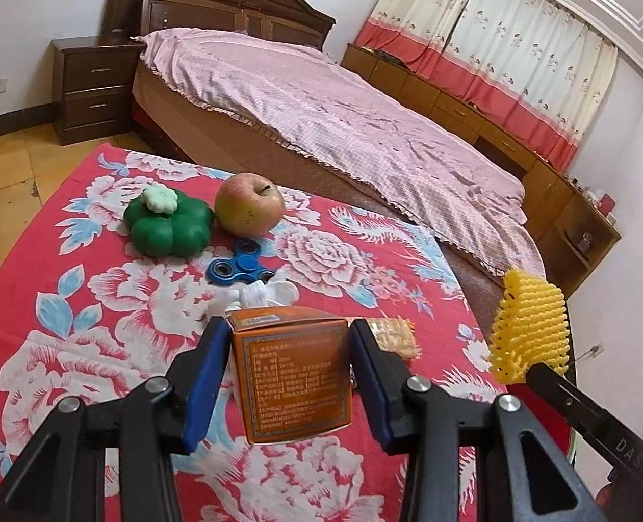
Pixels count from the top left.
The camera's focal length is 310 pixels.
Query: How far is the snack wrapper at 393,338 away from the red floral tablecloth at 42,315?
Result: Just about 31.5 cm.
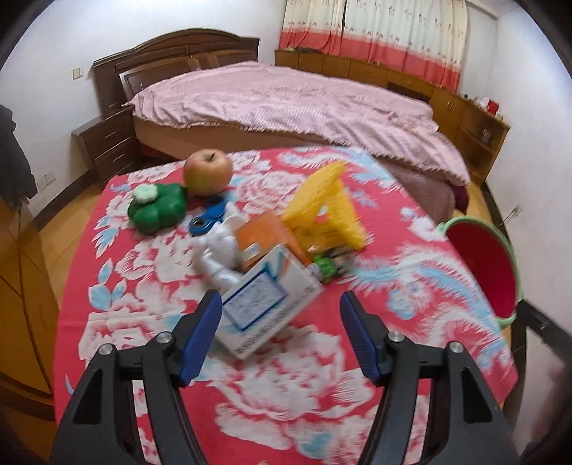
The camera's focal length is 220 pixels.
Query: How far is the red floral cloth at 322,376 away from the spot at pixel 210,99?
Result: Just about 120.5 cm.
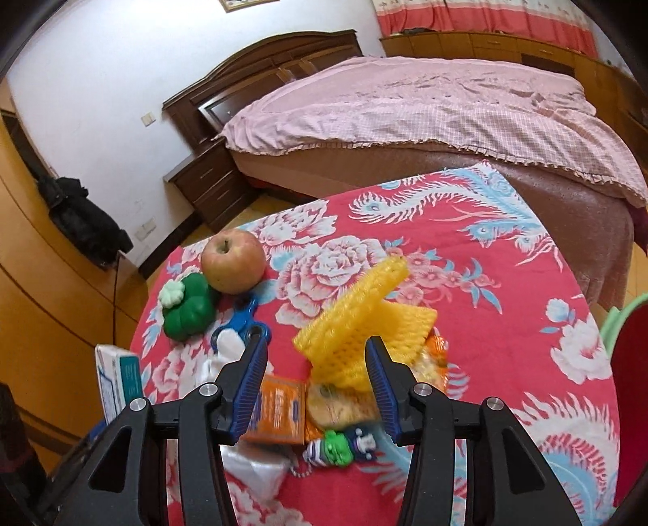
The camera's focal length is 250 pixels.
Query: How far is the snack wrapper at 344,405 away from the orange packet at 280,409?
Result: Just about 4.0 cm.
